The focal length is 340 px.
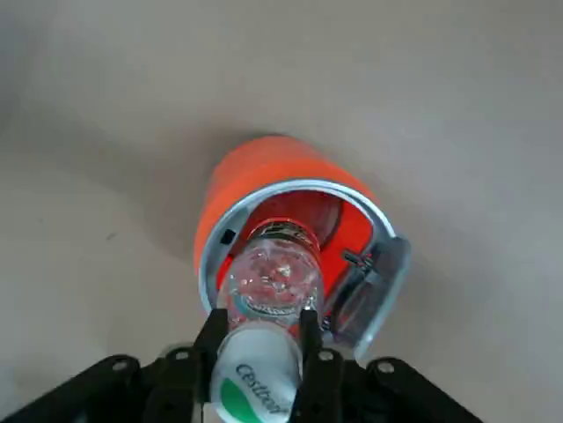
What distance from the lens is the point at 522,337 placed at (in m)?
0.599

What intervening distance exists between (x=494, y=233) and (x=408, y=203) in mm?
157

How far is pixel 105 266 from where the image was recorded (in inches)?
18.08

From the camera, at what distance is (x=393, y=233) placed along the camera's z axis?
24.8cm

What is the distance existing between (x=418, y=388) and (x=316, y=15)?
1.355ft

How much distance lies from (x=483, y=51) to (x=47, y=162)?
56.0 cm

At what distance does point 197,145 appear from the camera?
425 millimetres

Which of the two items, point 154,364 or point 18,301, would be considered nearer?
point 154,364

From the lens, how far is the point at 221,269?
263 mm

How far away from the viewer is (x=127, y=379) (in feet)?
0.327

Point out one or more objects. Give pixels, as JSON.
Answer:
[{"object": "water bottle", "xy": [268, 291]}]

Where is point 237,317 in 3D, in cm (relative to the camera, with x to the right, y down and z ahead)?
(-2.0, 4.6, 15.4)

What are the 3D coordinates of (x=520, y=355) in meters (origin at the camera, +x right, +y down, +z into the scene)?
(0.430, 0.252, 0.612)

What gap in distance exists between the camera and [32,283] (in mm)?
454

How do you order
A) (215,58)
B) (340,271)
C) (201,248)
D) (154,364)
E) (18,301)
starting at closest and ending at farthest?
(154,364) < (201,248) < (340,271) < (215,58) < (18,301)

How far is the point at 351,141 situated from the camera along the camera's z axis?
0.448 m

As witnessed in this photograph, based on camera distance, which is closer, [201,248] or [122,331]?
[201,248]

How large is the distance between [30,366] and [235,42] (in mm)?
531
